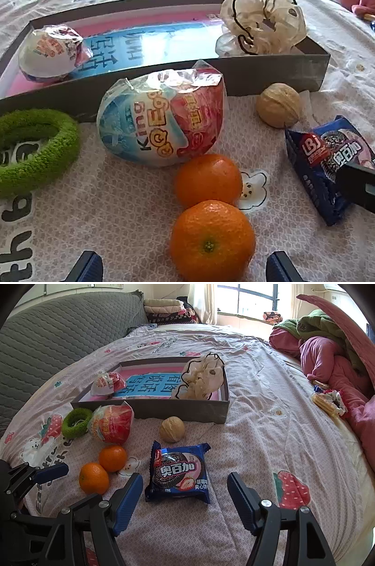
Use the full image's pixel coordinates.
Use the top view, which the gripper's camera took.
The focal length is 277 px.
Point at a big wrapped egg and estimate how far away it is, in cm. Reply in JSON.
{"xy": [162, 119], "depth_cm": 13.6}
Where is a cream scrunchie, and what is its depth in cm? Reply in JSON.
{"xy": [263, 18], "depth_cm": 22.9}
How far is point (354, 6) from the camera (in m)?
0.484
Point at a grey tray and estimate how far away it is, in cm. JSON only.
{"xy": [281, 72], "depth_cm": 20.7}
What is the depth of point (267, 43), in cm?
21.5
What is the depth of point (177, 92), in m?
0.138
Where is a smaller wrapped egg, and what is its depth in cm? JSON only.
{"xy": [53, 52], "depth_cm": 18.9}
